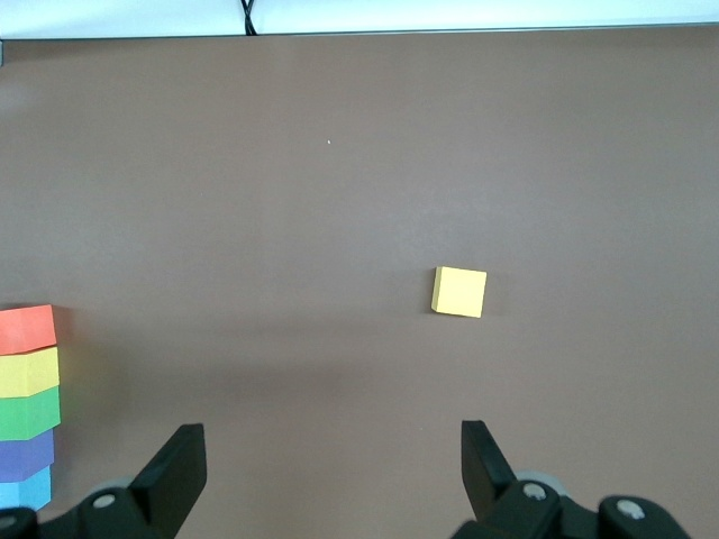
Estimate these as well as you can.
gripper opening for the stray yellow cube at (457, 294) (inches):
2.7
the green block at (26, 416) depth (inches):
23.9
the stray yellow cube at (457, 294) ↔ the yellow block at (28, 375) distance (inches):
24.1
